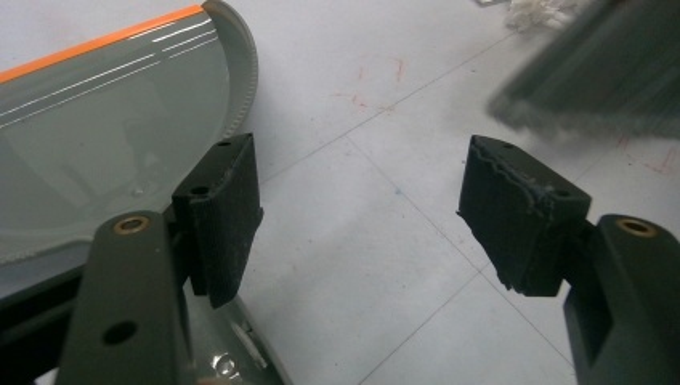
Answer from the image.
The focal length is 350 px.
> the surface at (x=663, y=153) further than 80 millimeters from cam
Yep
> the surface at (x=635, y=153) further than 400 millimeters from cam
Nope
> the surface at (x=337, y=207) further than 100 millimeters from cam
Yep
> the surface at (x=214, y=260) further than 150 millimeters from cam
Nope
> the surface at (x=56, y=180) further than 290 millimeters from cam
Nope
